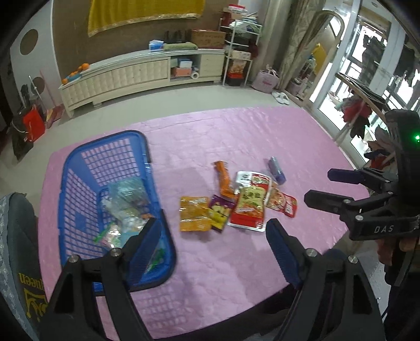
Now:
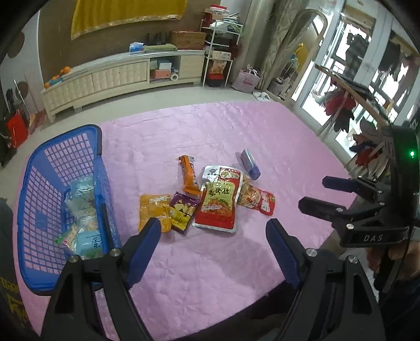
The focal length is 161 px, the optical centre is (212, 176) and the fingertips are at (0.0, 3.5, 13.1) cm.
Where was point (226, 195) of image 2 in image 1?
[257, 199]
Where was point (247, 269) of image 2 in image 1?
[273, 264]
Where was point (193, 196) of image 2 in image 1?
[229, 199]
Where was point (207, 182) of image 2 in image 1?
[240, 187]
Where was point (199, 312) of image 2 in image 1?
[231, 301]
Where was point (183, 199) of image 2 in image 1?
[220, 201]
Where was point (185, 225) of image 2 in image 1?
[222, 225]
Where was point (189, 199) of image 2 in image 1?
[225, 202]
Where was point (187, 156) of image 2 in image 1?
[222, 162]
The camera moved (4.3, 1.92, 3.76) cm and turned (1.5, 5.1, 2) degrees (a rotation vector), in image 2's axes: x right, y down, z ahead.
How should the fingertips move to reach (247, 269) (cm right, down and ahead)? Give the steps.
Same point in image 1: (273, 264)
Lens distortion: too large to triangulate
Depth by eye ≈ 24.5 cm
Right of the camera ≈ 6.2 cm
Down from the camera ≈ 16.5 cm
From the fingertips = (right, down, depth) − fingertips = (6.2, 16.5, 24.5) − (0.0, 3.5, 13.1) = (6.2, 13.0, 11.4) cm
Between the fingers? no
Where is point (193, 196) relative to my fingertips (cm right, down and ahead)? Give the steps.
Same point in image 1: (229, 199)
Lens distortion: small
Corrected for the turn = (229, 199) rotated by (-1.5, -5.1, -2) degrees = (216, 203)
Disparity in x = 216 − 193 = 23 px
Pixels from centre = 216 − 212 = 4 px
Depth = (focal length × move right − pixels from centre × move ahead) / disparity = (161 × 4.3 − 4 × 3.76) / 23 = (692.3 − 15.04) / 23 = 677.26 / 23 = 29.4 cm
Right of the camera ≈ -3.6 cm
Down from the camera ≈ 3.9 cm
From the fingertips = (right, down, depth) − fingertips = (-3.6, 3.9, 29.4) − (0.0, 3.5, 13.1) = (-3.6, 0.4, 16.3) cm
Between the fingers? no
